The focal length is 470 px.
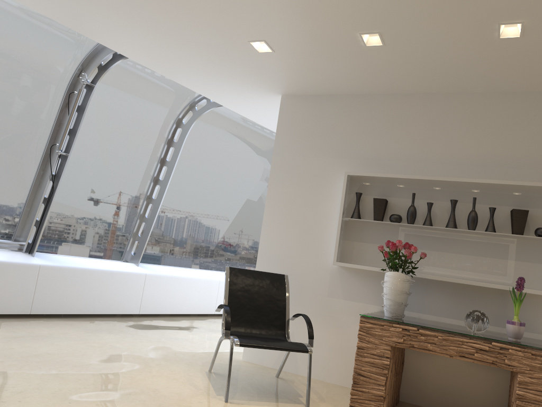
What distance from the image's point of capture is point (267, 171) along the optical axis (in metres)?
8.71

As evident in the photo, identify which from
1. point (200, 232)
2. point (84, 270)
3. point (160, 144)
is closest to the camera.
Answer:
point (84, 270)

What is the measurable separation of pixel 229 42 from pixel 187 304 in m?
4.49

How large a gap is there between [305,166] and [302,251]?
0.90m

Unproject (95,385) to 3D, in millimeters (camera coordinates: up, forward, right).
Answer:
(-1313, 3390, -1267)

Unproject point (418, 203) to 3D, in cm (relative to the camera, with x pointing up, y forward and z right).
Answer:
(0, 429, 135)

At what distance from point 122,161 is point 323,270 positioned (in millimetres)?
3336

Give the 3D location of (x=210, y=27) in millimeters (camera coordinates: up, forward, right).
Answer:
(1464, 3904, -500)

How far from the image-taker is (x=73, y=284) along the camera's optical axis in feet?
19.1

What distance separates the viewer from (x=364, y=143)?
4.77 meters

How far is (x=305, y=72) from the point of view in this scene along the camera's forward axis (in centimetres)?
453

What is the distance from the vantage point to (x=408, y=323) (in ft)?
11.7

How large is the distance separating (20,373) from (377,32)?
3659mm

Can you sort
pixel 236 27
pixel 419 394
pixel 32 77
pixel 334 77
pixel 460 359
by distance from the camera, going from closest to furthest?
1. pixel 460 359
2. pixel 236 27
3. pixel 419 394
4. pixel 334 77
5. pixel 32 77

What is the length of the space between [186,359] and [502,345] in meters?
2.82

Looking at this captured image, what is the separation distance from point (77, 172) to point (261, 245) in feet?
8.91

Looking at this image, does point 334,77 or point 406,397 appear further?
point 334,77

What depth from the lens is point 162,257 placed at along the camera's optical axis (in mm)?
7519

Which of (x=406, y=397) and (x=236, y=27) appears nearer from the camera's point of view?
(x=236, y=27)

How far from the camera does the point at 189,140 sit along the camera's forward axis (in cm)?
716

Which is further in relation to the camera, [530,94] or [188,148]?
[188,148]

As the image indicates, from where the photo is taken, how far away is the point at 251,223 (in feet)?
29.0

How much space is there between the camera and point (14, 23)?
4827 millimetres
